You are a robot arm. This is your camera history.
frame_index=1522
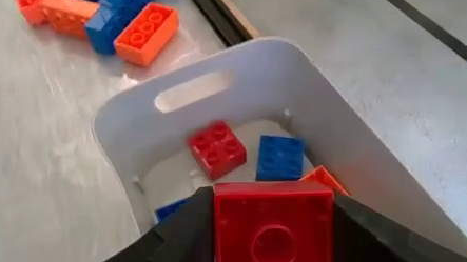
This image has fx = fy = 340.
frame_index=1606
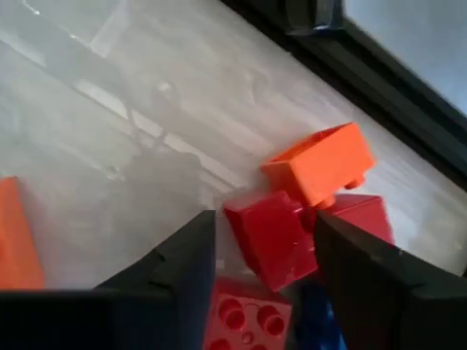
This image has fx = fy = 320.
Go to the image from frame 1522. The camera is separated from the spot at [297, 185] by 10.2 centimetres.
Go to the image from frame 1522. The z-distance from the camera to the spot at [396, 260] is 6.2 centimetres.
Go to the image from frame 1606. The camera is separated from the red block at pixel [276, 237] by 11.3 centimetres.
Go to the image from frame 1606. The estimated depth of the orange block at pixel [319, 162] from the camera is 11.6 centimetres.
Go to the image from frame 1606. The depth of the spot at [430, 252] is 16.0 centimetres.
